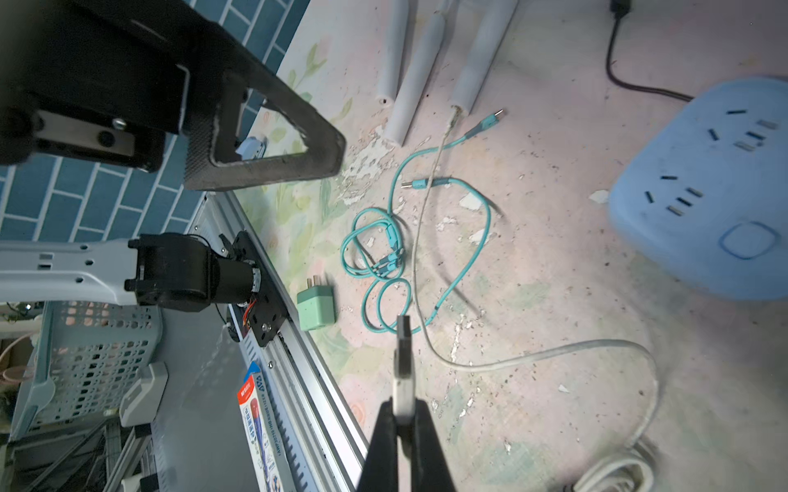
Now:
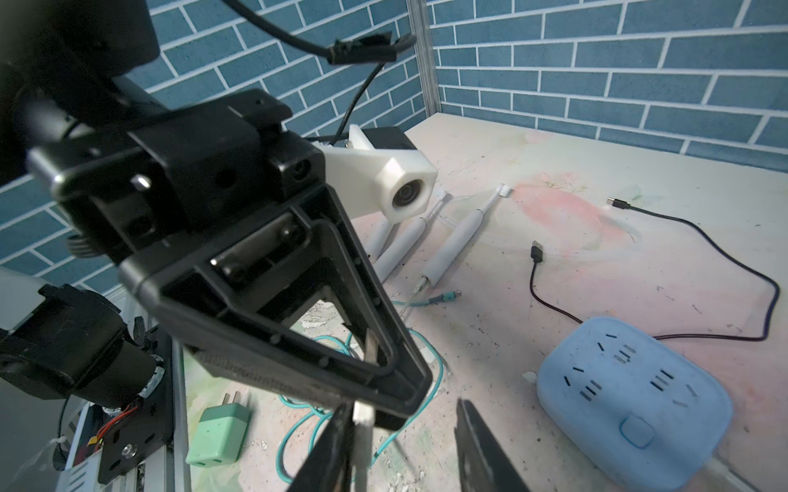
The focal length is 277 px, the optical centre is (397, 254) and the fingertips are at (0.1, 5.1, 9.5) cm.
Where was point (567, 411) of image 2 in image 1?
[645, 233]
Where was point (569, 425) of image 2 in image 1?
[647, 246]
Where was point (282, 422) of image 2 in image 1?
[357, 290]
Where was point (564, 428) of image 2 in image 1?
[640, 249]
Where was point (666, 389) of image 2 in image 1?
out of view
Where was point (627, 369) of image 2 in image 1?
[753, 158]
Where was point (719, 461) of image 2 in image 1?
out of view
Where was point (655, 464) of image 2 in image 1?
[769, 273]
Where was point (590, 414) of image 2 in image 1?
[678, 231]
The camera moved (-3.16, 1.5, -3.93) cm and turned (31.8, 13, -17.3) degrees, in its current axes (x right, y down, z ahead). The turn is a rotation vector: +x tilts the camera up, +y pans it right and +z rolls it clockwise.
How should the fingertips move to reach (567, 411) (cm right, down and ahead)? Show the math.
Match in image 1: (645, 233)
Lens distortion: small, but non-square pixels can throw off triangulation
Depth by eye ≈ 20.6 cm
Right of the camera ≈ 12.6 cm
Down from the camera ≈ 10.9 cm
Offset = (right, down, depth) - fingertips = (12.6, 10.9, 20.6) - (0.1, 5.1, 9.5) = (12.5, 5.8, 11.1) cm
Between the fingers? no
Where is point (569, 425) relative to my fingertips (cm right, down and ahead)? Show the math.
Match in image 1: (647, 246)
Lens distortion: small, but non-square pixels can throw off triangulation
Depth by eye ≈ 20.7 cm
Right of the camera ≈ 12.8 cm
Down from the camera ≈ 11.9 cm
Offset = (right, down, depth) - fingertips = (12.8, 11.9, 20.7) - (0.1, 5.1, 9.5) = (12.7, 6.8, 11.2) cm
Between the fingers? no
